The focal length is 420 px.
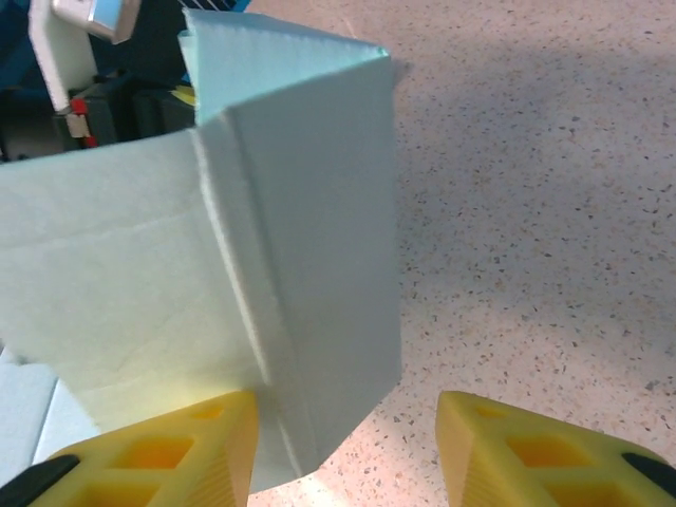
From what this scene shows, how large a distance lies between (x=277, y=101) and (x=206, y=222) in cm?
2.4

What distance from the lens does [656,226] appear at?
0.693 ft

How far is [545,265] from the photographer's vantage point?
0.23m

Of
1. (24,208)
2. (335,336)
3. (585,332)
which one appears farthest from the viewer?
(585,332)

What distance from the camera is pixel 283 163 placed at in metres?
0.08

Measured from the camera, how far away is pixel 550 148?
0.864 ft

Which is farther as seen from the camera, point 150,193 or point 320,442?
point 320,442

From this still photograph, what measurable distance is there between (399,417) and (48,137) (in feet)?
0.76

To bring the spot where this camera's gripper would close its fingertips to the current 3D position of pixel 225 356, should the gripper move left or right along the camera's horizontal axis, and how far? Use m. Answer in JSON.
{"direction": "left", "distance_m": 0.025}

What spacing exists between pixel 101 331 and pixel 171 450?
25mm

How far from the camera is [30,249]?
6.6 centimetres

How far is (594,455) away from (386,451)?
19.7 cm

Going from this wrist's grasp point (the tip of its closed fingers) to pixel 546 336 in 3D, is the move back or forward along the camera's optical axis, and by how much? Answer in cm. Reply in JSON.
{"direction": "forward", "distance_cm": 12.6}

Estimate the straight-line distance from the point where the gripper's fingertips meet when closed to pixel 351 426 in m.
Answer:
0.03

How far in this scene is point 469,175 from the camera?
11.41 inches

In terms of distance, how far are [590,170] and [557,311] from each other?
0.09 m

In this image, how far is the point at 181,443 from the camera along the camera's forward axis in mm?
72

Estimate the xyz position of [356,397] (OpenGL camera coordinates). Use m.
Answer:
(0.005, -0.039, -0.115)

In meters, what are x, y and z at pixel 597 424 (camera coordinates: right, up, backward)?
(0.120, -0.078, -0.191)

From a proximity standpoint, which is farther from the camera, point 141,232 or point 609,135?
point 609,135

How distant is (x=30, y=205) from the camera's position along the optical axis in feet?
0.20

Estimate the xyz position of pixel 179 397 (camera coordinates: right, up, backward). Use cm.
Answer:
(-3.5, -3.0, -8.9)

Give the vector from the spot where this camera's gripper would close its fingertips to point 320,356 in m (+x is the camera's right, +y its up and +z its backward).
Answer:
(-0.006, 0.011, -0.006)

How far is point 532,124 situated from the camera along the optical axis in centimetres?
27.8

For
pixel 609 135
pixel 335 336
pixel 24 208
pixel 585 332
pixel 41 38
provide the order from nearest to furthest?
pixel 24 208, pixel 335 336, pixel 41 38, pixel 585 332, pixel 609 135

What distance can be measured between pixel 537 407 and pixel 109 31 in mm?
262

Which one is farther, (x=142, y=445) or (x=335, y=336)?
(x=335, y=336)
